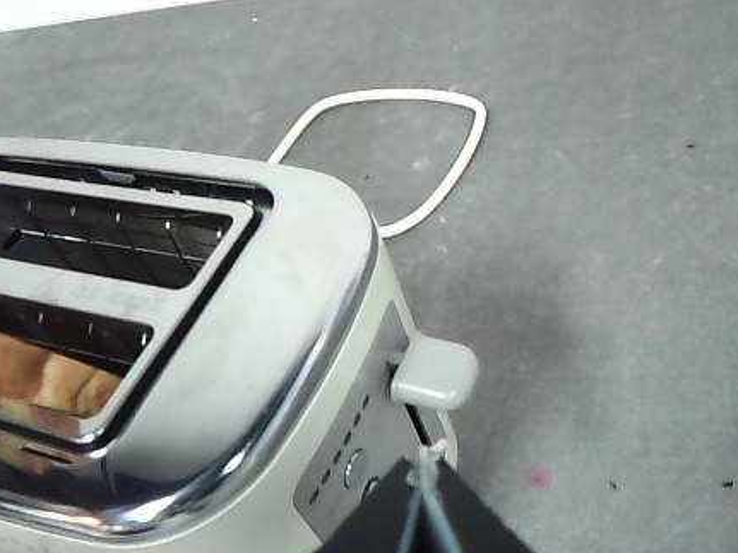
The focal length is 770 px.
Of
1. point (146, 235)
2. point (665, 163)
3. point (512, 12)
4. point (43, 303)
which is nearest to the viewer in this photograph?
point (43, 303)

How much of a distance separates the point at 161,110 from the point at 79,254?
368 mm

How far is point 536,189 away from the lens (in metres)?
0.515

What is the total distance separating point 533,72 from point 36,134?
0.442m

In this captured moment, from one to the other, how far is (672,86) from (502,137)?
0.125m

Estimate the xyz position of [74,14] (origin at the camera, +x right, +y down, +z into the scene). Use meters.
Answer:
(-0.307, -0.274, 0.863)

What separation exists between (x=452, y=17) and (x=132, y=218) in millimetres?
442

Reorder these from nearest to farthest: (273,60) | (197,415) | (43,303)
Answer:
1. (197,415)
2. (43,303)
3. (273,60)

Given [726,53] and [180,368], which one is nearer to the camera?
[180,368]

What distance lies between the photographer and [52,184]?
0.335 metres

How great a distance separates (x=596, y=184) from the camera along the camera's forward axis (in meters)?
0.502

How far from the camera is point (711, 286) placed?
42.5cm

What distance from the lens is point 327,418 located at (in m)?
0.247

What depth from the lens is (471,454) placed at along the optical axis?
399mm

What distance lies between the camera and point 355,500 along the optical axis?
27.4 centimetres

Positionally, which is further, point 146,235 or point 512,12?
point 512,12

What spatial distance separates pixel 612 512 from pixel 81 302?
0.829 feet

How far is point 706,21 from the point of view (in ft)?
1.908

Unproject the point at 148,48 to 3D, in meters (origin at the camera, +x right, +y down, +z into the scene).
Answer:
(-0.210, -0.217, 0.779)

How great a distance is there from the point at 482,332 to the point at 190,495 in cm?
26.0

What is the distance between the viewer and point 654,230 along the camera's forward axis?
463 millimetres

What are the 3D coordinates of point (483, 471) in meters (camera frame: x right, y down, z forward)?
(0.059, 0.101, 0.391)
